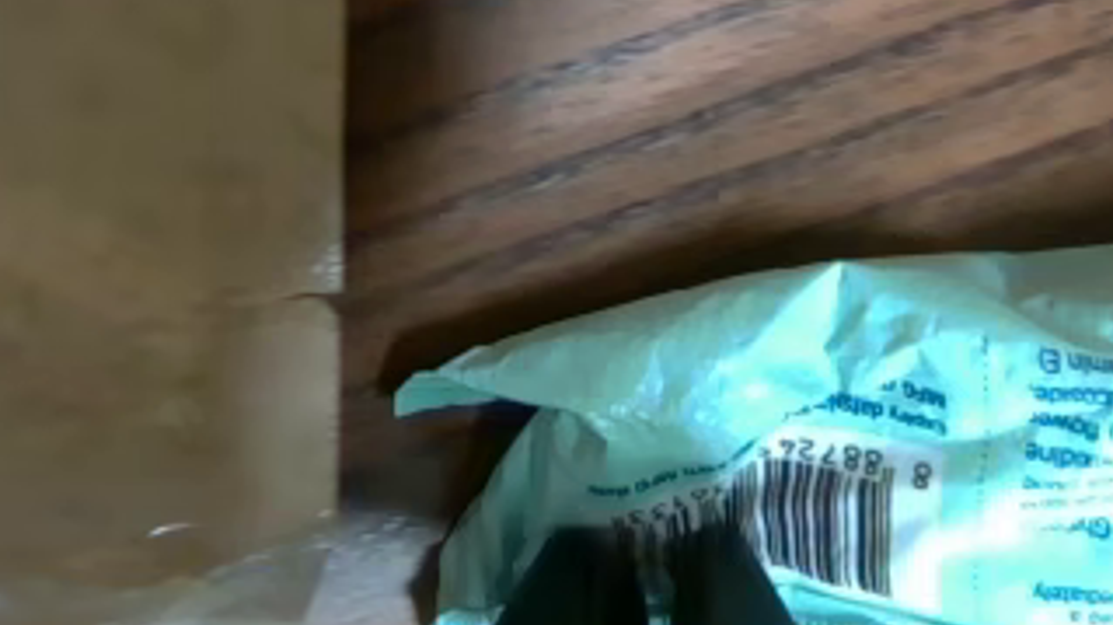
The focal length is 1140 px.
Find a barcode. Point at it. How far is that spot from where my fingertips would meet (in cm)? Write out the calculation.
Where the fingertips would meet: at (597, 594), depth ≈ 9.5 cm
Barcode: at (811, 515), depth ≈ 9.3 cm
Ahead = object depth − fingertip depth = 9.3 − 9.5 = -0.2 cm
Right of the fingertips ≈ 1.8 cm
Down from the fingertips ≈ -0.7 cm
Total distance = √(ahead² + right² + down²) = √((-0.2)² + 1.8² + (-0.7)²) = 1.9 cm
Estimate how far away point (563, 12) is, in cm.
8.3
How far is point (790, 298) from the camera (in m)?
0.090
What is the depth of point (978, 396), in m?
0.091
